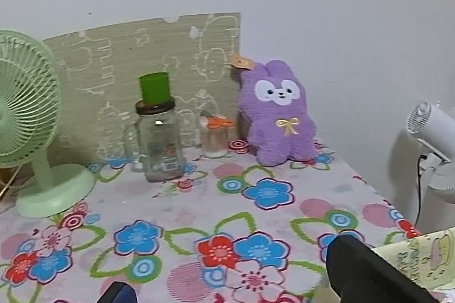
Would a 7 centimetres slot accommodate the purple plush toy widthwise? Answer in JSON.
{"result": false}

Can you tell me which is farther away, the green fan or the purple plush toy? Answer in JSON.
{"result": "purple plush toy"}

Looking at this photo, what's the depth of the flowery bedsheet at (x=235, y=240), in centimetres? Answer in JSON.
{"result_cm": 42.6}

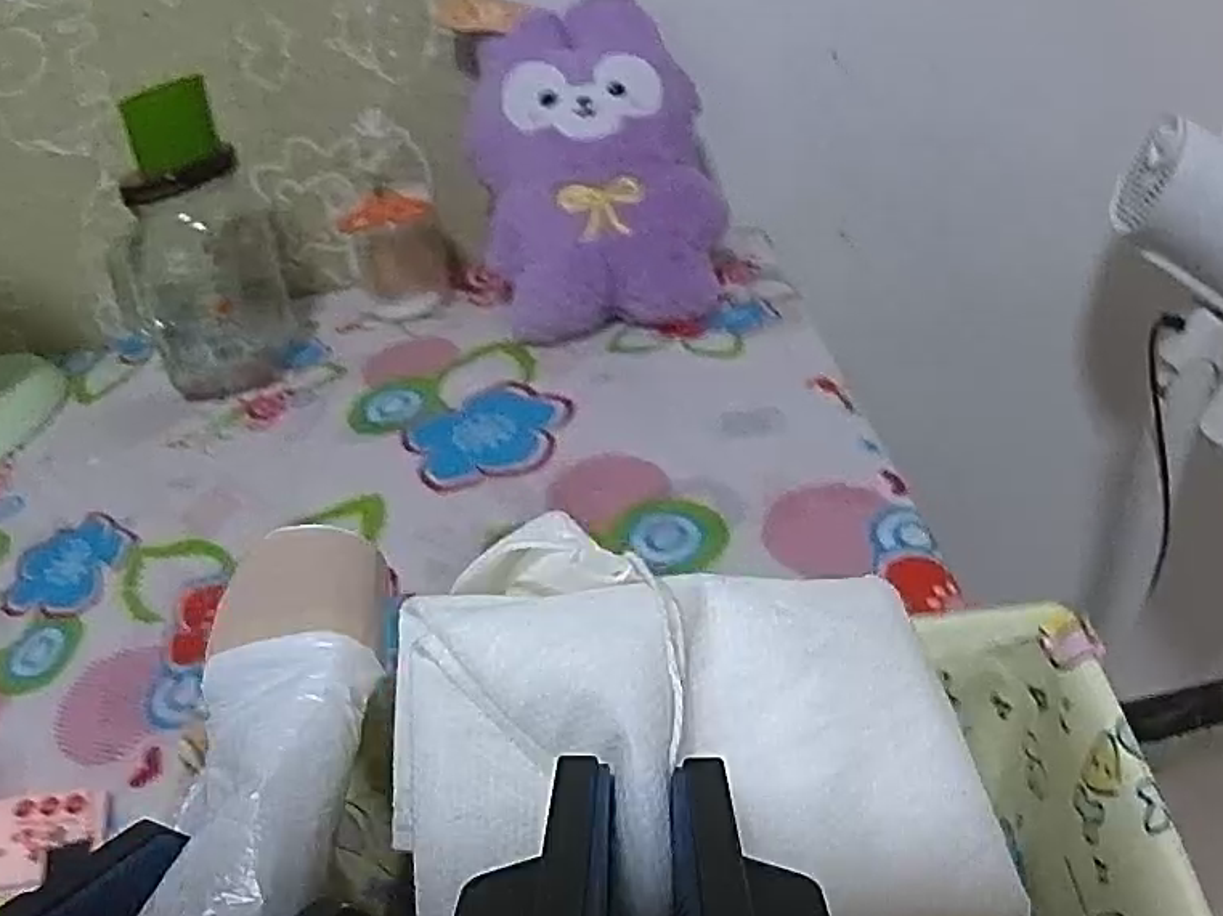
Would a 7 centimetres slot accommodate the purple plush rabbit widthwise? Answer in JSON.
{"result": false}

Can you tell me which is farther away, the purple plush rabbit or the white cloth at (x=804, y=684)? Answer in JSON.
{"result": "purple plush rabbit"}

